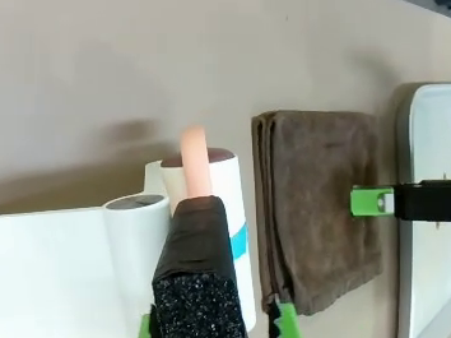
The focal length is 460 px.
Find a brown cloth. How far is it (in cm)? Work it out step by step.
Location: (320, 253)
Endpoints: (314, 113), (319, 310)
Apparent span = sqrt((319 - 314)**2 + (310 - 113)**2) = 197 px
True span ~ 16.4 cm
Depth = focal length * true span / apparent span = 460 * 16.4 / 197 = 38.3 cm
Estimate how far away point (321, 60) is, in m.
0.371
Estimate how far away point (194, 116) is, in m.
0.288
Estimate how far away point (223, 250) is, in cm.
12.2
